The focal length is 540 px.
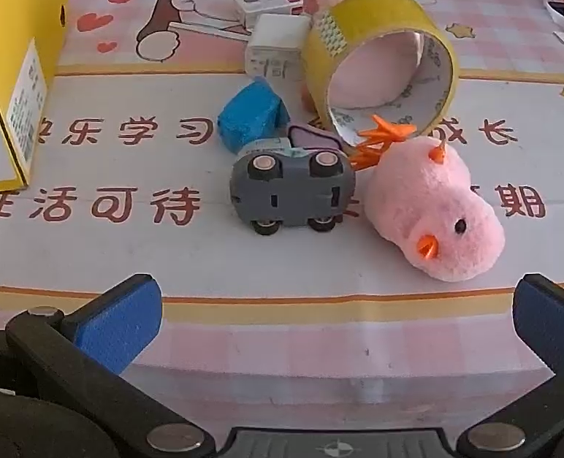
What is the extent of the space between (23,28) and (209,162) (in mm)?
145

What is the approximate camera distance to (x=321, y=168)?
0.252 meters

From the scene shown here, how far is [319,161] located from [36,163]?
177 mm

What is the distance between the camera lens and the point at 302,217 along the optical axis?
273mm

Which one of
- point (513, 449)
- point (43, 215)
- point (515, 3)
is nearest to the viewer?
point (513, 449)

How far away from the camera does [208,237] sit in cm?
27.6

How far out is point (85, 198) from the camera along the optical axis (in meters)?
0.292

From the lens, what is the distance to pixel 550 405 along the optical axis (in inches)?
2.48

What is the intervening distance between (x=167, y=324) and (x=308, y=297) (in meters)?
0.066

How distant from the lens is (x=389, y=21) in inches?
10.04

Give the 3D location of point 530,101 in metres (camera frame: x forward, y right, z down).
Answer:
(0.356, 0.178, -0.088)

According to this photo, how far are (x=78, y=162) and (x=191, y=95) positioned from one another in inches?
3.57

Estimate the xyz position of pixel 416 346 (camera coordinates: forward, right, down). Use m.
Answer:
(0.237, 0.059, 0.054)

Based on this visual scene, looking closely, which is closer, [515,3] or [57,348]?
[57,348]

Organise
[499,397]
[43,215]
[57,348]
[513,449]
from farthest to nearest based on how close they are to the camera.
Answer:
[43,215] → [499,397] → [57,348] → [513,449]

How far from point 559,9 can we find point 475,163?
270 mm

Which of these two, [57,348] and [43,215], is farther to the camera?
[43,215]

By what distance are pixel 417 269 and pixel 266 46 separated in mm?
183

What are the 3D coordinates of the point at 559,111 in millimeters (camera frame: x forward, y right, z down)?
(350, 199, -80)

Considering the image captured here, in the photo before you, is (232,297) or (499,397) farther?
(232,297)

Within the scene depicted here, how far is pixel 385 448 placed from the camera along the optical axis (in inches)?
2.30

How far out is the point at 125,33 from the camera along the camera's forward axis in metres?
0.408

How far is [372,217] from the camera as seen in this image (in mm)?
261
